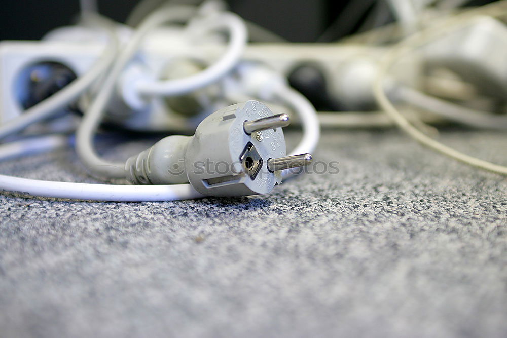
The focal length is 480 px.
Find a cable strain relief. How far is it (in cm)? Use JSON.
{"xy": [138, 169], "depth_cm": 19.9}
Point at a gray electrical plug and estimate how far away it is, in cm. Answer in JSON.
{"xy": [222, 154], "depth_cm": 17.1}
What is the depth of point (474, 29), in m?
0.30
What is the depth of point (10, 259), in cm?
15.2
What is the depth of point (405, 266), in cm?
14.9
